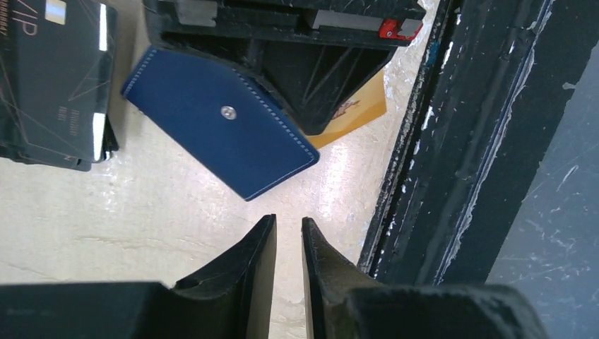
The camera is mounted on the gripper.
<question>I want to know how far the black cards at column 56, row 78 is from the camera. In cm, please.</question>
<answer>16.2 cm</answer>
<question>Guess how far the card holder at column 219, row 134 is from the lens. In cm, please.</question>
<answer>17.3 cm</answer>
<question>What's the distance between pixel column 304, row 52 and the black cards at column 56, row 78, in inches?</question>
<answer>5.3 in</answer>
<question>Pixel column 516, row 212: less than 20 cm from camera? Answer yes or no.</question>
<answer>No</answer>
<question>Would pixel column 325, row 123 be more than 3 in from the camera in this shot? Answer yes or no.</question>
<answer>Yes</answer>
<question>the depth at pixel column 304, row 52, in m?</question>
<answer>0.137 m</answer>
